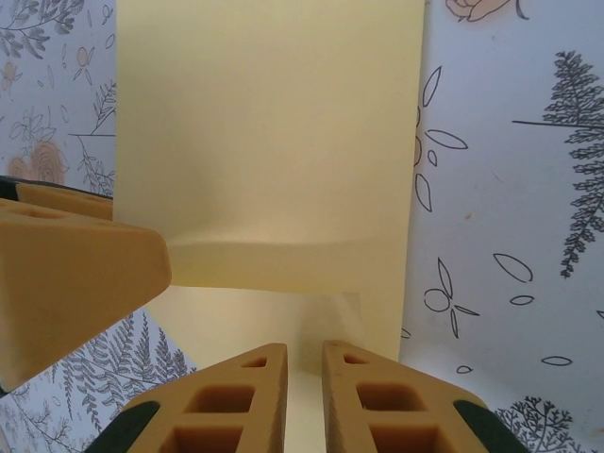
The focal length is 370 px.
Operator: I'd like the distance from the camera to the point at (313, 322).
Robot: 11.5 centimeters.
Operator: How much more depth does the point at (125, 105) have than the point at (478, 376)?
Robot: 5.5 centimeters.
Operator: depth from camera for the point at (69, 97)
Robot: 19.8 centimeters.
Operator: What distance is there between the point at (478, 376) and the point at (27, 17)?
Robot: 28.5 centimeters.
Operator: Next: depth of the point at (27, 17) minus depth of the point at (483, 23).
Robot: 12.5 centimeters.
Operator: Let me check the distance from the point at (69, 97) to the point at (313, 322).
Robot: 18.2 centimeters.
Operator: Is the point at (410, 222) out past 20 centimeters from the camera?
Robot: No.
